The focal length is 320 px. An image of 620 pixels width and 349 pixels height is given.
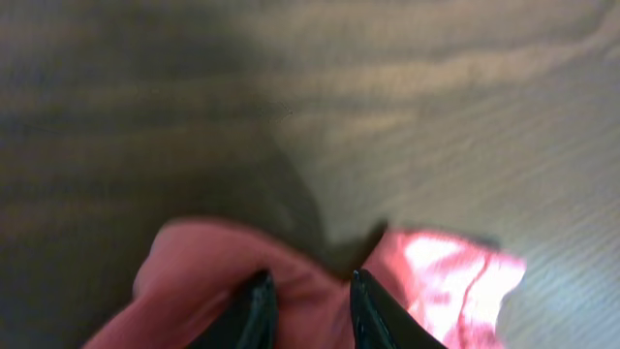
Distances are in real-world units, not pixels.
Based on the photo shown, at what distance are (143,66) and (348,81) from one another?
0.069 metres

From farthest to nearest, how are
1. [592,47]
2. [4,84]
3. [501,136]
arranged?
[592,47]
[501,136]
[4,84]

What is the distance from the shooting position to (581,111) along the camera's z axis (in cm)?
16.9

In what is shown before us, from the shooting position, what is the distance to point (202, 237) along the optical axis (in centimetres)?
9.4

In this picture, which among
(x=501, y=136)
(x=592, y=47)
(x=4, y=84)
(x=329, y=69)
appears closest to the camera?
(x=4, y=84)

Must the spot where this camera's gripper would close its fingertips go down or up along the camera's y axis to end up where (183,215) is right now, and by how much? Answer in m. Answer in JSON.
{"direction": "up", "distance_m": 0.021}

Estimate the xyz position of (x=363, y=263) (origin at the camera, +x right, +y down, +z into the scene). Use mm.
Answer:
(19, 33, 119)

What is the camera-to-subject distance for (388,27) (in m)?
0.127

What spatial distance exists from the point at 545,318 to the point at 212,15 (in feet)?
0.653

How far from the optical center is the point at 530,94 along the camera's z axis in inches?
6.12

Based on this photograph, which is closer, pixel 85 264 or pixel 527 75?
pixel 85 264

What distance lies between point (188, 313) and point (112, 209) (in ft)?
0.122

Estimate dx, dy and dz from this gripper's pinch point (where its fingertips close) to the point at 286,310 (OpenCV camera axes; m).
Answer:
(-0.007, 0.010, 0.006)

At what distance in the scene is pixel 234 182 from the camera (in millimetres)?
103

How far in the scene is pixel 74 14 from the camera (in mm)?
89

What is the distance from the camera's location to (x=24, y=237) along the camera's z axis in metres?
0.083

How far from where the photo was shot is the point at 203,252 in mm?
92

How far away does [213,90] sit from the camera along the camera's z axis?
10.2cm

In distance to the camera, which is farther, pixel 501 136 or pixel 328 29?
pixel 501 136

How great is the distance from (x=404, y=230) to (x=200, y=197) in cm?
7.8

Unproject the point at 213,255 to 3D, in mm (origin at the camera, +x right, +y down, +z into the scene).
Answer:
(-29, 24, 93)

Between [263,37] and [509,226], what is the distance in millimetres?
136

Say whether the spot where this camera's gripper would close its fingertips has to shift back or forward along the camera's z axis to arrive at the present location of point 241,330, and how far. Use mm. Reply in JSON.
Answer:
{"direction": "back", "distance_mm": 34}

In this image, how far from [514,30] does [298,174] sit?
0.437ft

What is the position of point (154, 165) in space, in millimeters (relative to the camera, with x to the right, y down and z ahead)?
(-48, -3, 95)

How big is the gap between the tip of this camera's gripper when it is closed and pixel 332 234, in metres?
0.025

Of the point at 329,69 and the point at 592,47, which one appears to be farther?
the point at 592,47
